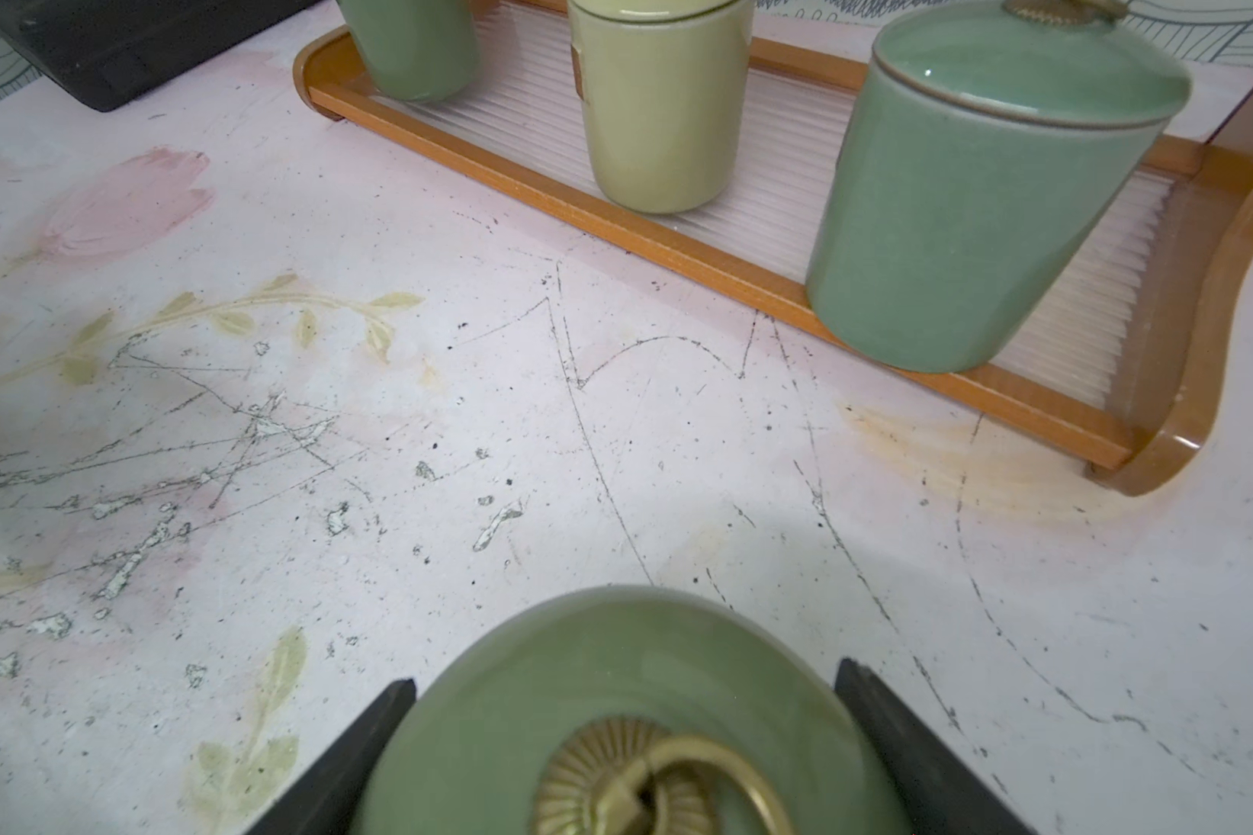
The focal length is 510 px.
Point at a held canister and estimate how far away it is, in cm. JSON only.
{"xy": [612, 700], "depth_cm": 6.7}
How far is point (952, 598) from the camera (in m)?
0.173
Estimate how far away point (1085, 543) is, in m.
0.179
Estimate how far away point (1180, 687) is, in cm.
15.5
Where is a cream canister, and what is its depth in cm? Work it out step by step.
Pixel: (660, 98)
Edge pixels: (578, 89), (745, 89)
Apparent size = 745 - 578 = 167 px
Actual size ≈ 7.4 cm
Depth = focal length * actual size / apparent size = 510 * 7.4 / 167 = 22.6 cm
